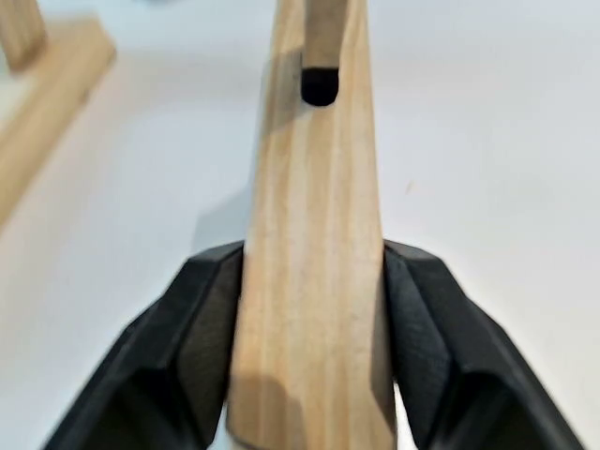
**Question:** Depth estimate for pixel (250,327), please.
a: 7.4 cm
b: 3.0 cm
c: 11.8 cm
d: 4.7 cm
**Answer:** a: 7.4 cm

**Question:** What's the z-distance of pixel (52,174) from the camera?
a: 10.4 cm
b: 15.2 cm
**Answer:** b: 15.2 cm

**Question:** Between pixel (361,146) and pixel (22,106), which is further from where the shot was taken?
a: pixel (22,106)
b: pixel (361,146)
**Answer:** a: pixel (22,106)

